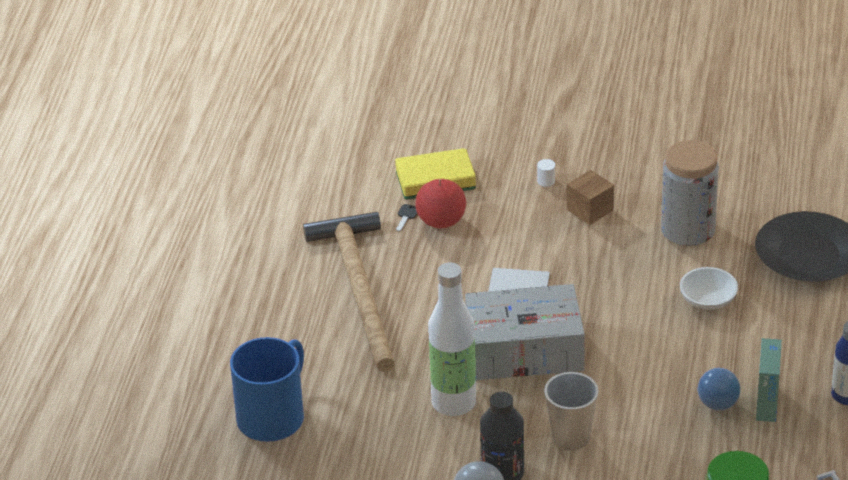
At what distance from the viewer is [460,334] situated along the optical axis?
3.357 m

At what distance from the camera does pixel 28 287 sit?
3.674m

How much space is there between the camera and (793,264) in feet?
11.986

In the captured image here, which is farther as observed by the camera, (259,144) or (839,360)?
(259,144)

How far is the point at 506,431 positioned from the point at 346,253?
0.498 m

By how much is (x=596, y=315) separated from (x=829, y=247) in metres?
0.362

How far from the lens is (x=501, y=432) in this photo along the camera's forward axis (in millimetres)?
3284

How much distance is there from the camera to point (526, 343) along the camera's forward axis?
346.2 centimetres

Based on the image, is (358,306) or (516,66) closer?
(358,306)

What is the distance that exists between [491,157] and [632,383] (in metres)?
0.530

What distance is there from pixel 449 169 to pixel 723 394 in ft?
2.039

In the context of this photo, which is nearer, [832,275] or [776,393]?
[776,393]

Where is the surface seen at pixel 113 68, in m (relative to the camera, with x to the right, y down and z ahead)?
(-0.489, -0.270, 4.070)

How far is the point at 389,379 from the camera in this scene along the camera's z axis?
350.4cm

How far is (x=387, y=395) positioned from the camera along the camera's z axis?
3480 millimetres

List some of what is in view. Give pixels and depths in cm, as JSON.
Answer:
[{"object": "sponge", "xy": [433, 169], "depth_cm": 380.8}, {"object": "box", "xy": [527, 331], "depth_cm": 346.9}]

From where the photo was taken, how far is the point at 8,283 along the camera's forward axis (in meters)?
3.682

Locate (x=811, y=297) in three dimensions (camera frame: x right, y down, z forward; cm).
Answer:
(54.1, 8.0, 360.5)
